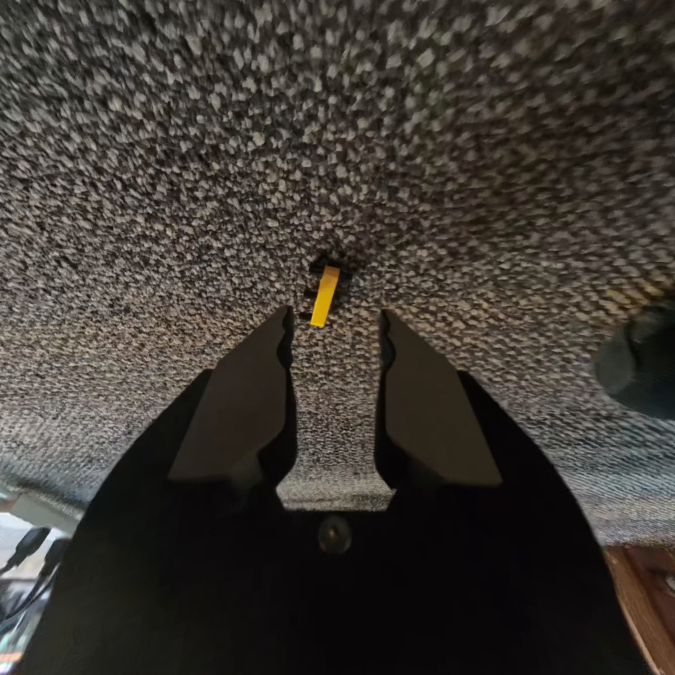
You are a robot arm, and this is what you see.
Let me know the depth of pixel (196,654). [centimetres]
3.8 centimetres
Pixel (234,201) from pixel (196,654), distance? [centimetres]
14.2 centimetres
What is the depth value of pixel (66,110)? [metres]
0.107 metres
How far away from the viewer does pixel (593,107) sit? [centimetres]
10.4 centimetres
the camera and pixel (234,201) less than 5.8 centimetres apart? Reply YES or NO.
NO
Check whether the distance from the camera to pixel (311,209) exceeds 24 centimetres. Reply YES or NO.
NO
